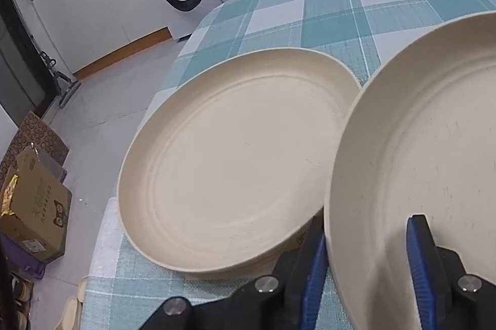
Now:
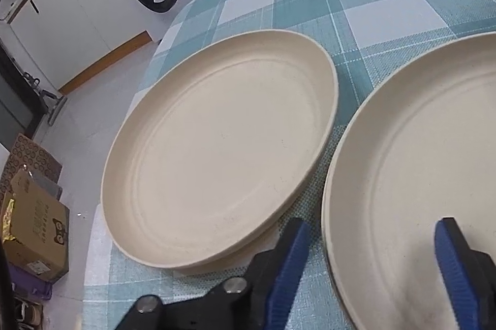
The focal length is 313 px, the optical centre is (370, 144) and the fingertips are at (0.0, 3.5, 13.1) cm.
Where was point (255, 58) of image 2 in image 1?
[283, 74]
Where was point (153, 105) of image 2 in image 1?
[176, 107]
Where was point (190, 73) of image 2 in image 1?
[217, 80]
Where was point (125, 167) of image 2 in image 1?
[143, 165]
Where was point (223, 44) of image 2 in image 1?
[252, 56]
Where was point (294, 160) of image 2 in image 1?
[316, 178]
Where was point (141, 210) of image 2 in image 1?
[156, 209]
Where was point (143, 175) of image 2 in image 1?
[161, 175]
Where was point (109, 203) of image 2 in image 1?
[124, 198]
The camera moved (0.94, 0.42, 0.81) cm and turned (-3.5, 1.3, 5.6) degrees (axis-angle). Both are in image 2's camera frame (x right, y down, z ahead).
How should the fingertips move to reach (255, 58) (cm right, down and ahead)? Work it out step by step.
Same point in image 1: (283, 74)
Lens distortion: too large to triangulate
Depth ≈ 23.9 cm
Right of the camera ≈ -9.6 cm
Down from the camera ≈ -7.1 cm
From the fingertips = (right, down, depth) - fingertips = (-9.6, -7.1, 23.9) - (0.0, 3.5, 13.1) = (-9.6, -10.6, 10.8) cm
Is that point where the fingertips would close? no
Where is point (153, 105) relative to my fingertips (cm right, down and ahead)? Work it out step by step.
Same point in image 1: (176, 107)
Lens distortion: too large to triangulate
Depth ≈ 22.4 cm
Right of the camera ≈ -19.1 cm
Down from the camera ≈ -3.4 cm
From the fingertips = (right, down, depth) - fingertips = (-19.1, -3.4, 22.4) - (0.0, 3.5, 13.1) = (-19.1, -6.9, 9.3) cm
Is that point where the fingertips would close? no
